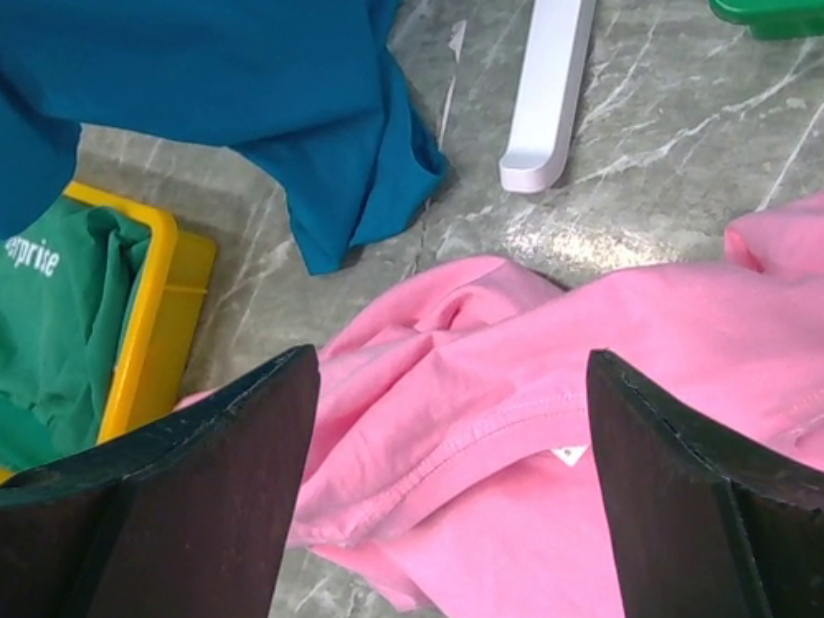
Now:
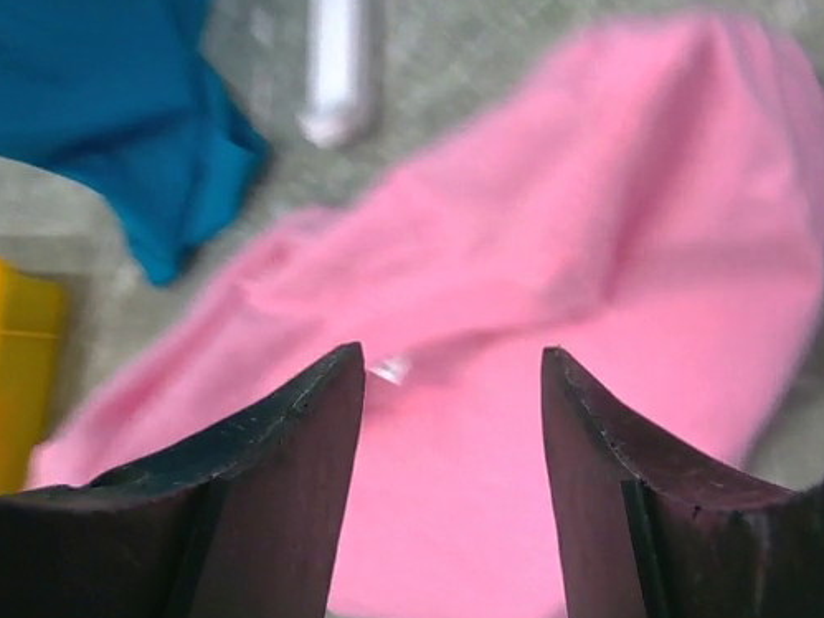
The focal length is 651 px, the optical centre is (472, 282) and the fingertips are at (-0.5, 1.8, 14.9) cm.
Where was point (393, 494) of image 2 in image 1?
[543, 557]
